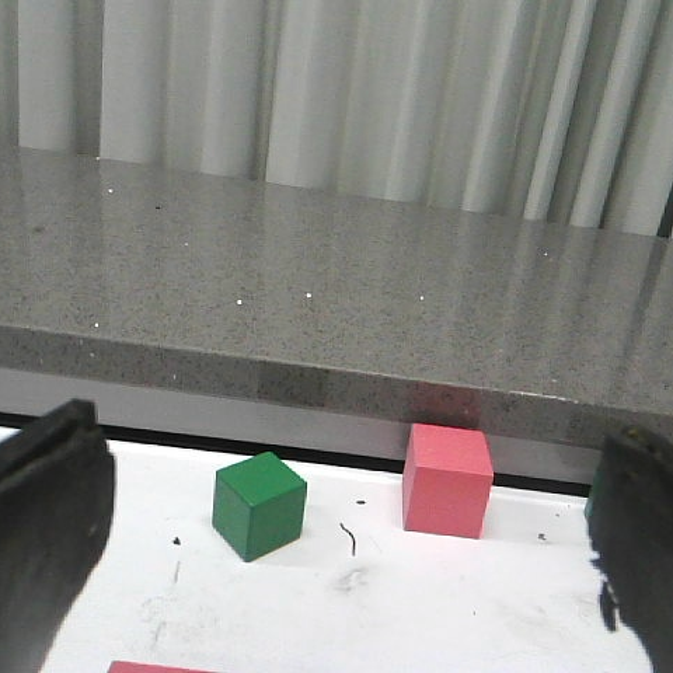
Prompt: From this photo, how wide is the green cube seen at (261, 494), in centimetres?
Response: About 7.6 centimetres.

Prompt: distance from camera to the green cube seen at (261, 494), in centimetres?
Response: About 47.4 centimetres.

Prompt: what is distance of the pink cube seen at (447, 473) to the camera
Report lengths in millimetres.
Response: 510 millimetres, roughly.

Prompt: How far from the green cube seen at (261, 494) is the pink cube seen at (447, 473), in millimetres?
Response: 137 millimetres

